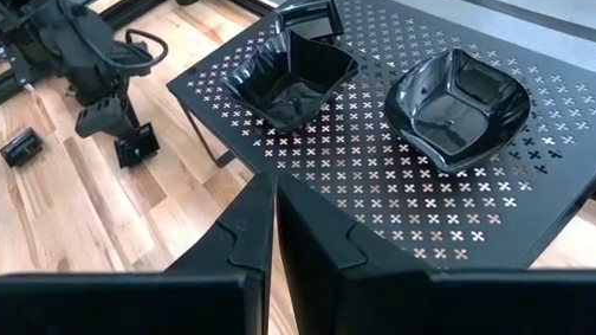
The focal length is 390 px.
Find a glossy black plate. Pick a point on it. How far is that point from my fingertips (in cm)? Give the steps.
Where the fingertips would meet: pixel (279, 187), depth ≈ 10.9 cm
Glossy black plate: pixel (459, 103), depth ≈ 27.6 cm
Forward = object depth − fingertip depth = 27.6 − 10.9 = 16.7 cm
Right of the fingertips ≈ 14.6 cm
Down from the fingertips ≈ -3.2 cm
Distance = √(forward² + right² + down²) = √(16.7² + 14.6² + (-3.2)²) = 22.4 cm
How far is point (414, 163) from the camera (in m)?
0.272
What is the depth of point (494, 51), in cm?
31.3
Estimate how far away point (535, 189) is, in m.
0.236
